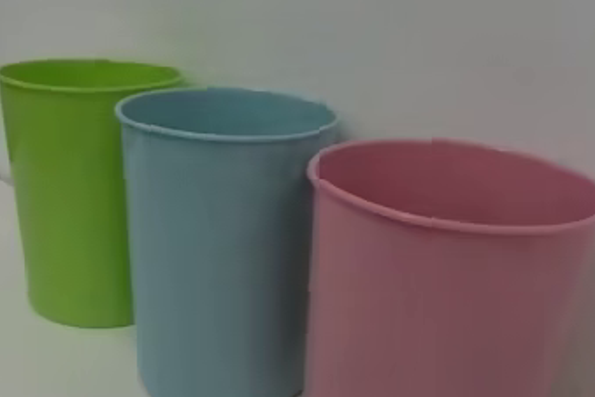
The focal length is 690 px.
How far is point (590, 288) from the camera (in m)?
0.445
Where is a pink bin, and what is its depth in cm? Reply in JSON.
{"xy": [439, 317], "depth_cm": 33.7}
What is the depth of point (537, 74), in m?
0.433
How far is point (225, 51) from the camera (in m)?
0.612
